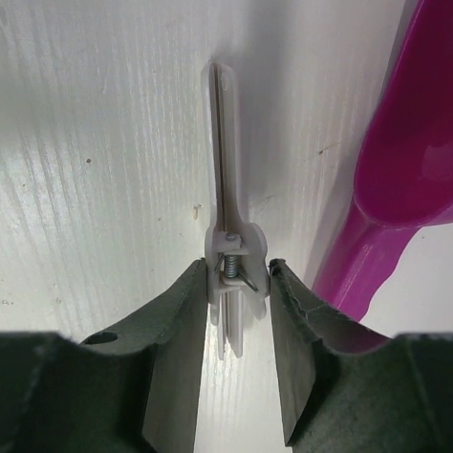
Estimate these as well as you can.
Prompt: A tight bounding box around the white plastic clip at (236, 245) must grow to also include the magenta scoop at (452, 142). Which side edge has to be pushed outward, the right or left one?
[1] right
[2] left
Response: [1] right

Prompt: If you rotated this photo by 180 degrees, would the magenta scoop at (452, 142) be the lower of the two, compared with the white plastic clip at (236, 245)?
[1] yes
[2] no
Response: [1] yes

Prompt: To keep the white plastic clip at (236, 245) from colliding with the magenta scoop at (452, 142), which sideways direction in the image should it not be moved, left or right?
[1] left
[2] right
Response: [2] right

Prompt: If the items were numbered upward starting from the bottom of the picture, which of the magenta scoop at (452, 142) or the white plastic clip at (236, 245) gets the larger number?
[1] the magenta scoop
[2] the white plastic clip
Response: [1] the magenta scoop

